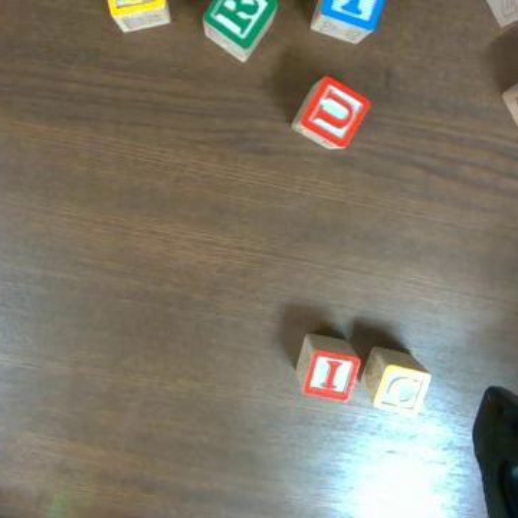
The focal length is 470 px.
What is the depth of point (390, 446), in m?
0.338
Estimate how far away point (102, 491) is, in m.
0.347
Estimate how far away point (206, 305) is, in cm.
31.6
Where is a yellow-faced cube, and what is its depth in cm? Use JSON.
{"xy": [396, 376], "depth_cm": 29.4}
